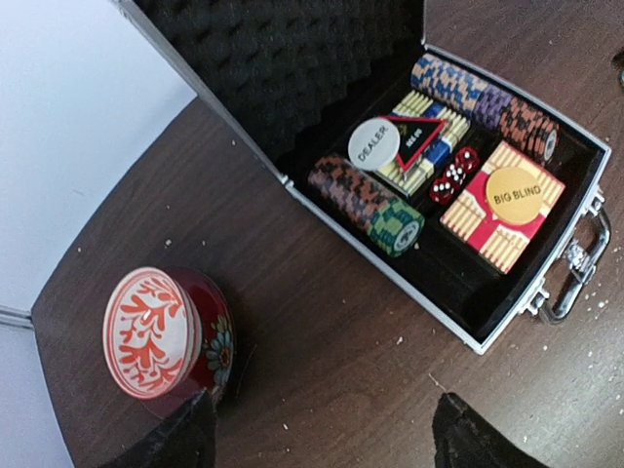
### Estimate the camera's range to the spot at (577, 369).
About 19 cm

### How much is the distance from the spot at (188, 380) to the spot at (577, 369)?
About 34 cm

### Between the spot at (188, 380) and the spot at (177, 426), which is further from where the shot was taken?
The spot at (188, 380)

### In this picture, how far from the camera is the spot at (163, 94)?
About 39 cm

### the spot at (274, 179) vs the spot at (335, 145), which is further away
The spot at (274, 179)

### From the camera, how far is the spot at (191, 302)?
About 25 cm

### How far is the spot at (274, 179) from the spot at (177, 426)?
About 28 cm

